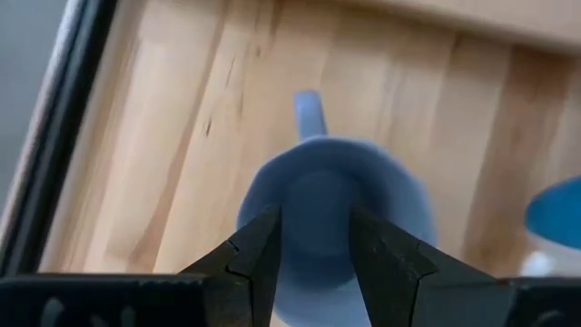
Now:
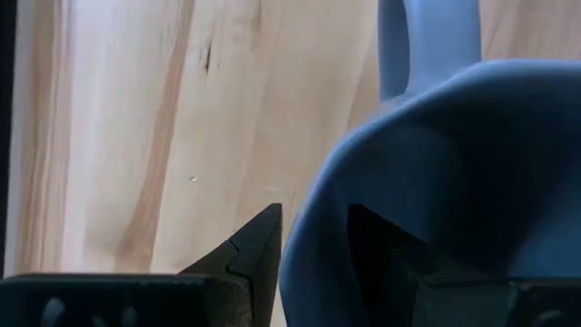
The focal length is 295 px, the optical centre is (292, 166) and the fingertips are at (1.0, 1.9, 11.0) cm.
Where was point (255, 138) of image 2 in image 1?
[235, 179]
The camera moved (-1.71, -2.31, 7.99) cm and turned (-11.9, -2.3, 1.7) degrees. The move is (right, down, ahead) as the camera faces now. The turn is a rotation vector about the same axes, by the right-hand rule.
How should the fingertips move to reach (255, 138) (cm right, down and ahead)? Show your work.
Same point in image 1: (235, 179)
Lens distortion: small
Without the rotation = (235, 179) rotated by (11.9, 2.3, -1.7) degrees = (246, 119)
Shift in y = 119 − 138 = -19 px
Pixels from centre = 119 − 166 = -47 px
Depth = (focal length × move down − pixels from centre × move ahead) / shift = (295 × (-2.31) − (-47) × 7.99) / (-19) = (-681.45 − (-375.53)) / (-19) = -305.92 / (-19) = 16.1 cm
Right of the camera = (x − centre x) × depth / focal length = (255 − 292) × 16.1 / 295 = -2.0 cm
Down from the camera = (y − centre y) × depth / focal length = (138 − 166) × 16.1 / 295 = -1.5 cm
Offset = (right, down, depth) − fingertips = (-2.0, -1.5, 16.1) − (1.0, 1.9, 11.0) = (-3.0, -3.4, 5.1) cm
Would closing now pinch that exact spot? no
